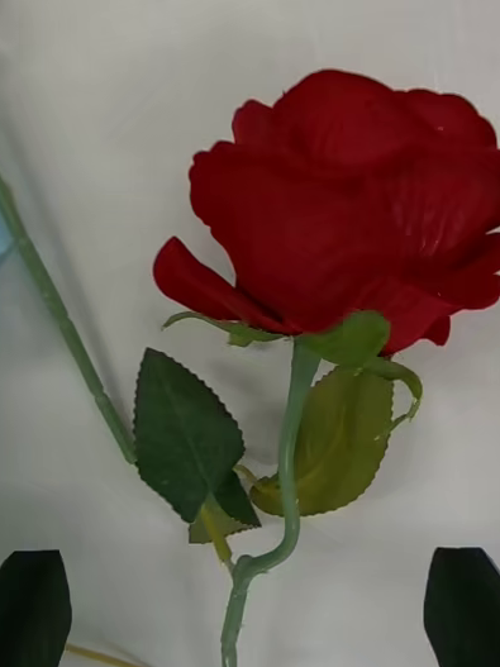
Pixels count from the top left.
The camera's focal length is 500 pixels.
What distance separates the surface at [209, 186] from the camera?
A) 9.1 in
B) 2.2 in
C) 1.1 in
D) 4.5 in
D
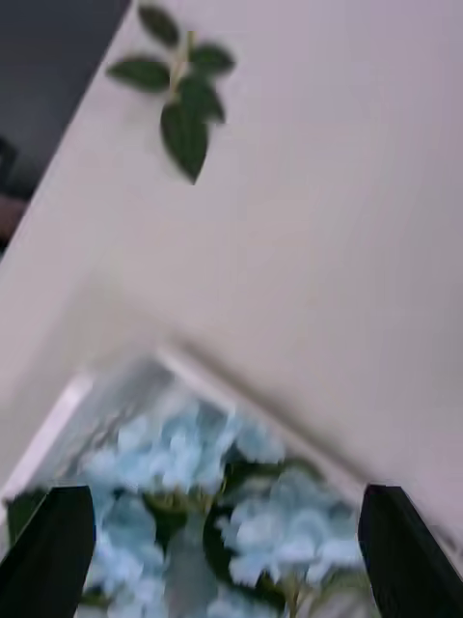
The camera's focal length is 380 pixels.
What distance separates the surface at [385, 302] from the camera?
A) 5.7 in
B) 13.8 in
C) 8.9 in
D) 3.7 in
B
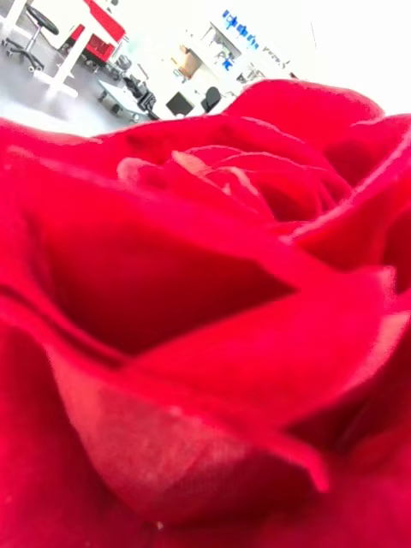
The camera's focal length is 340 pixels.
What distance separates the surface at [134, 49] from the camera?
A) 23.8 in
B) 191.1 in
C) 47.6 in
D) 95.4 in
B
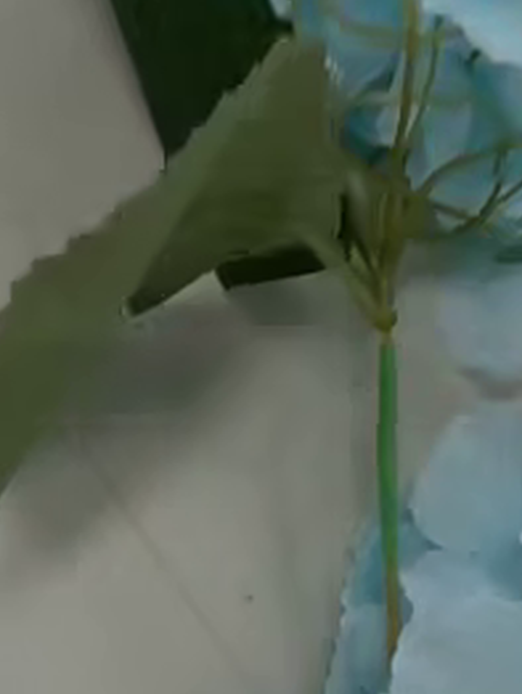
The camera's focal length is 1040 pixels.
What distance separates the surface at [107, 610] from the camera?
A) 7.8 in
B) 20.0 in
C) 12.5 in
D) 32.1 in
A
